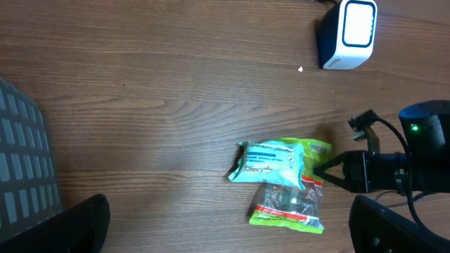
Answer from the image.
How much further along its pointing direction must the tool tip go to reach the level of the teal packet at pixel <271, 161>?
About 0.253 metres
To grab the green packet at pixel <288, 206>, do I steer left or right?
Right
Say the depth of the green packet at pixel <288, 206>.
About 0.405 metres
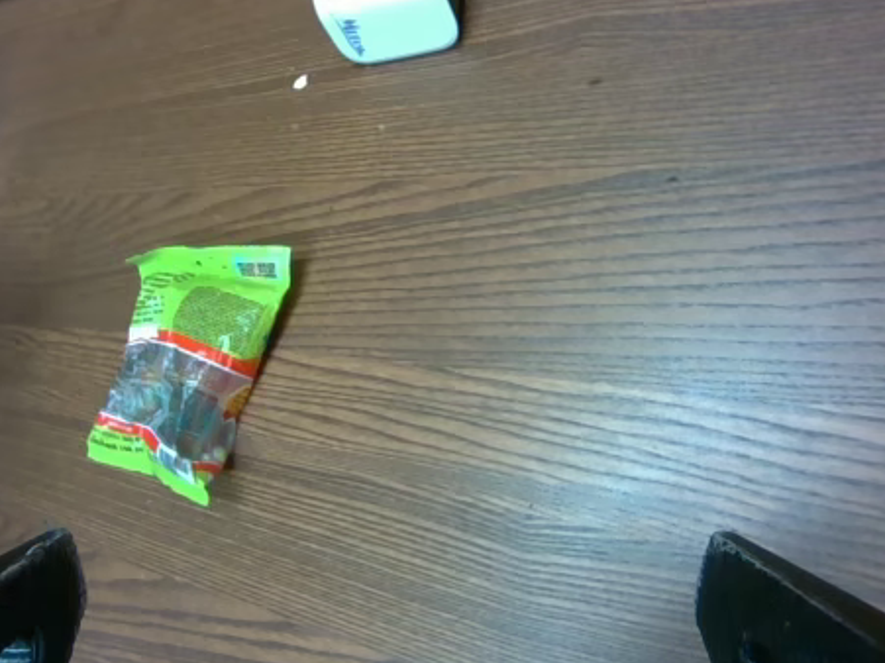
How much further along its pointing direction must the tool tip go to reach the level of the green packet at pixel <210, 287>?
About 0.335 metres
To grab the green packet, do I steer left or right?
Left
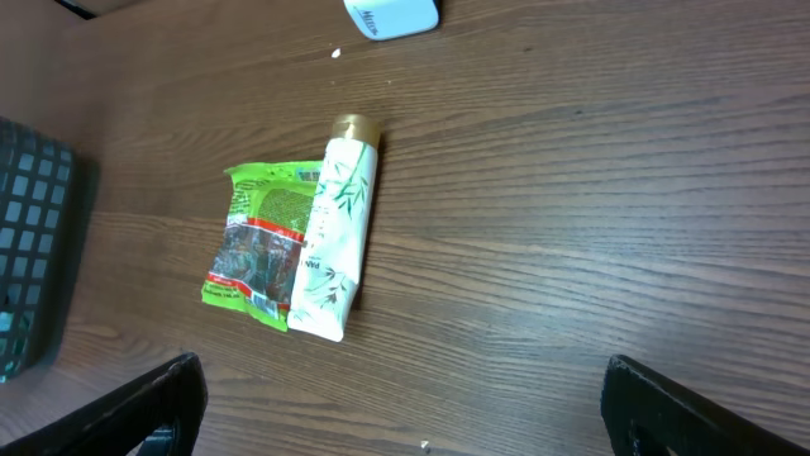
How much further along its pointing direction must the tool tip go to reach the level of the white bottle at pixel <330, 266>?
About 0.248 metres
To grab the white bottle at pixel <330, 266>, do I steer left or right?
Left
